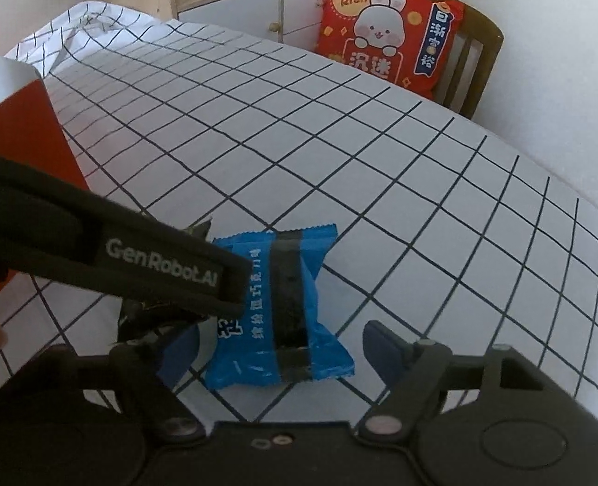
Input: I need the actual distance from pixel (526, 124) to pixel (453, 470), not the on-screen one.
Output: 99.2 cm
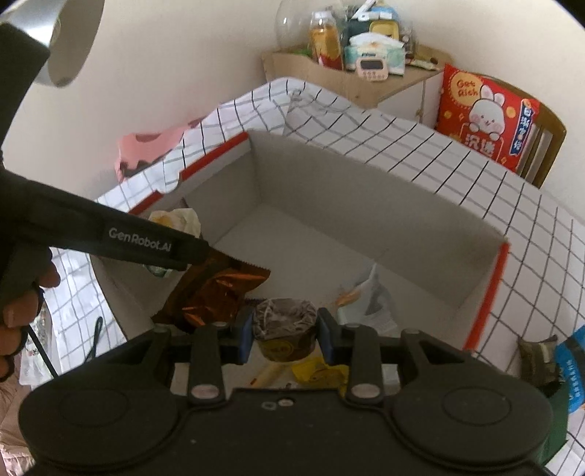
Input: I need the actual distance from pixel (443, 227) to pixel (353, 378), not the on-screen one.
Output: 17.3 cm
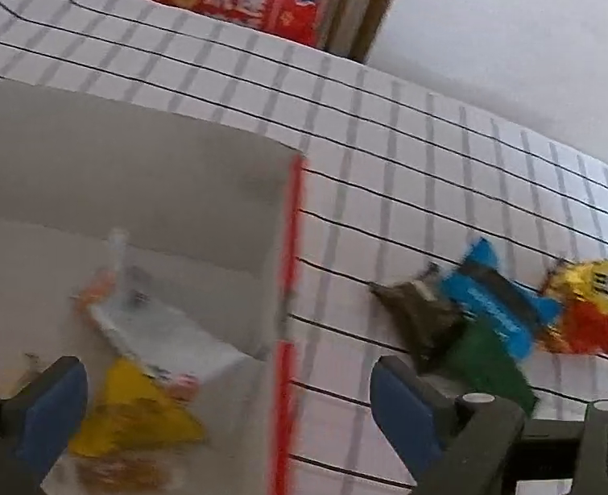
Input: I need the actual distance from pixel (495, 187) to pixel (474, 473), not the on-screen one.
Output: 49.9 cm
